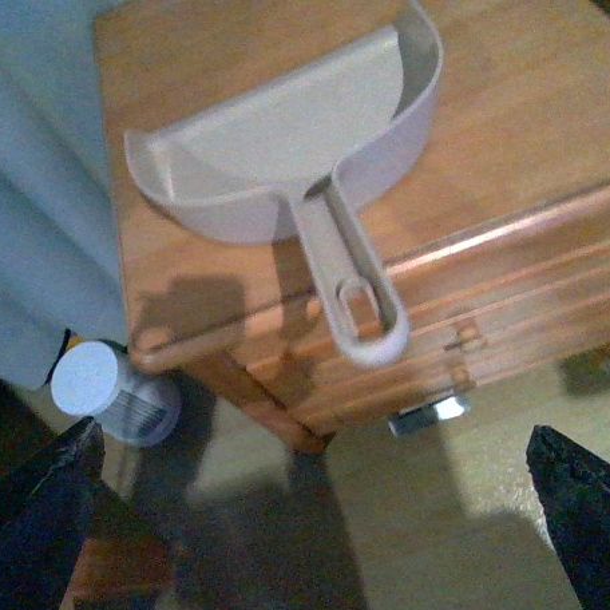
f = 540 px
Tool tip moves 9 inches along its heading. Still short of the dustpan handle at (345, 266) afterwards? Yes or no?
No
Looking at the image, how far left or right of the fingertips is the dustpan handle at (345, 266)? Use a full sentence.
The TCP must translate sideways to align with the dustpan handle at (345, 266), by 1.1 inches to the right.
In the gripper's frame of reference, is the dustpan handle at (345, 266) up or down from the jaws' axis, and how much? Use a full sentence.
In the tool frame, the vertical correction needed to align with the dustpan handle at (345, 266) is 1.2 inches down.
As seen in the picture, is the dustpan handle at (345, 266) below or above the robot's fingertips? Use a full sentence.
The dustpan handle at (345, 266) appears above the robot's fingertips in the picture.
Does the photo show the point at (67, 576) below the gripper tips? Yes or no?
Yes.
